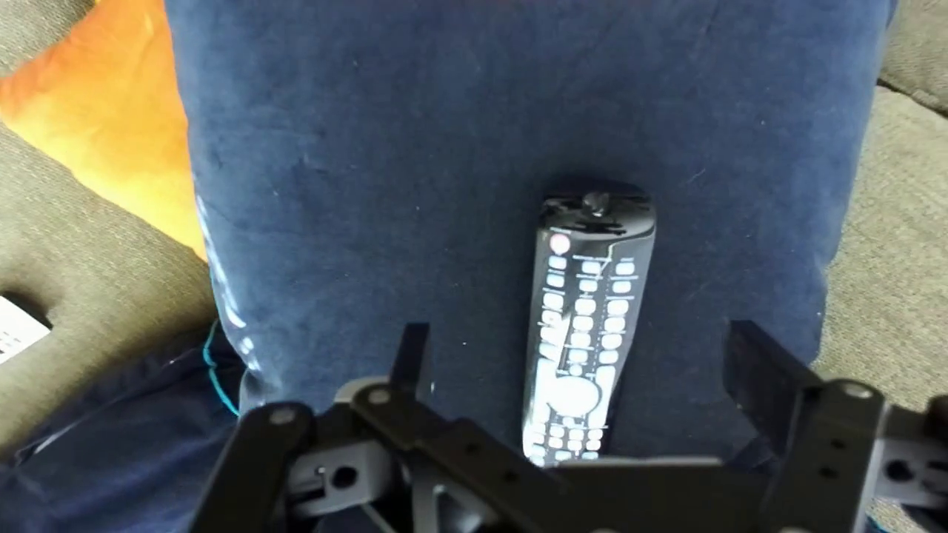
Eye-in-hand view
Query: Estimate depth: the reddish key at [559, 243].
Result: about 0.229 metres
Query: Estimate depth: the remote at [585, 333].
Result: about 0.248 metres
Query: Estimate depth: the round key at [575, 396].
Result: about 0.270 metres
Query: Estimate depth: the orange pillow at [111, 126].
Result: about 0.347 metres
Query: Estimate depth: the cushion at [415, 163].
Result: about 0.246 metres
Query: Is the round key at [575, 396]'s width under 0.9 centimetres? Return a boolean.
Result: false
